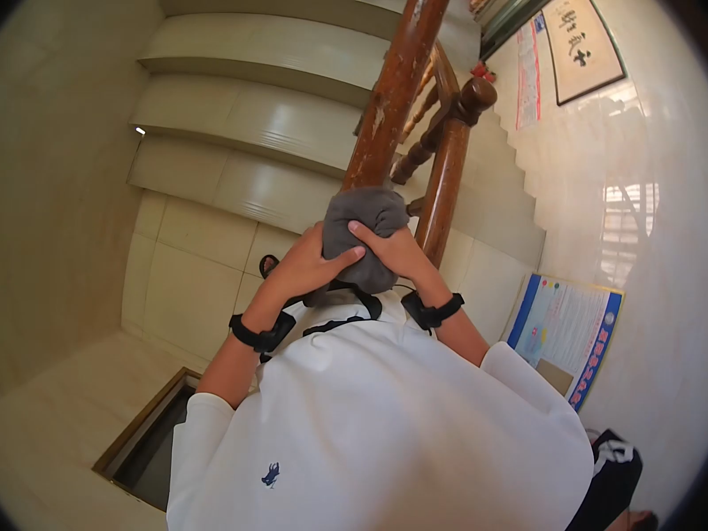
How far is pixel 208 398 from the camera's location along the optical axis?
31.7cm

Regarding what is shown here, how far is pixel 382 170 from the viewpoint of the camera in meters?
0.492

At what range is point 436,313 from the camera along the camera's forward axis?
39.9cm

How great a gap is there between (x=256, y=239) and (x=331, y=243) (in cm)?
105.2

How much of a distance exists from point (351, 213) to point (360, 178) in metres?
0.150

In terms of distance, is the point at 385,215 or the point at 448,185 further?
the point at 448,185

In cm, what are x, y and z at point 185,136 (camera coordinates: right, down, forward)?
(-82.6, -65.2, 105.5)

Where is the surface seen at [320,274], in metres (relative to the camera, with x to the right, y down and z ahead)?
(-0.046, 0.012, 0.371)

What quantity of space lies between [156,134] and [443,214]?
1.400 metres

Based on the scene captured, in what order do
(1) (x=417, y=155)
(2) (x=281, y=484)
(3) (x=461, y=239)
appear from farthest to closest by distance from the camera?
(3) (x=461, y=239), (1) (x=417, y=155), (2) (x=281, y=484)

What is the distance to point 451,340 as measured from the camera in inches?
15.07

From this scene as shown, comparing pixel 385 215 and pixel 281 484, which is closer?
pixel 281 484

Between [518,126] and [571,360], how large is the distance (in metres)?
1.994

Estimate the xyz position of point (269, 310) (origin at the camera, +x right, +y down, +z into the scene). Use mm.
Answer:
(-116, 61, 358)

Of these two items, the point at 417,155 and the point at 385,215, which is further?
the point at 417,155

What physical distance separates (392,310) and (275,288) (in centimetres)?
24.7

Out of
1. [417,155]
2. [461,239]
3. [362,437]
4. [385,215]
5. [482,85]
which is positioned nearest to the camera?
[362,437]

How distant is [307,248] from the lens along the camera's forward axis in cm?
38.2

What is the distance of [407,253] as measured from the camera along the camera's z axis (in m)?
0.386

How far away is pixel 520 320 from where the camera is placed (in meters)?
1.482

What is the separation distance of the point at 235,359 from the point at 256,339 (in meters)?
0.043

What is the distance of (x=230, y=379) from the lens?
331 mm

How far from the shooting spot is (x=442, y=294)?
1.298ft
